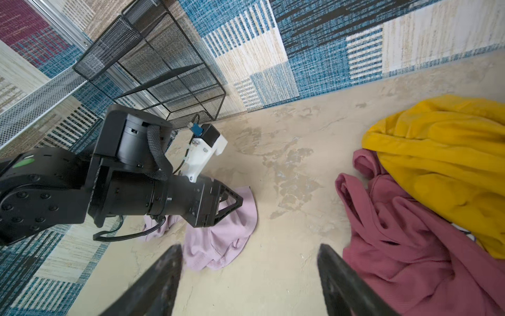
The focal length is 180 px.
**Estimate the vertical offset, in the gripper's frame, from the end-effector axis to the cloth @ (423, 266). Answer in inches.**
4.0 in down.

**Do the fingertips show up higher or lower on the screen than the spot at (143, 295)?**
Higher.

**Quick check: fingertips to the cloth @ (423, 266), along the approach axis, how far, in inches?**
Around 2.3 in.

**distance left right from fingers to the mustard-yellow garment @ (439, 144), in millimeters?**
230 mm right.

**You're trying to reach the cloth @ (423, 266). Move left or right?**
Right.

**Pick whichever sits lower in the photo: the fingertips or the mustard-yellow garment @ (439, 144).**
The fingertips.

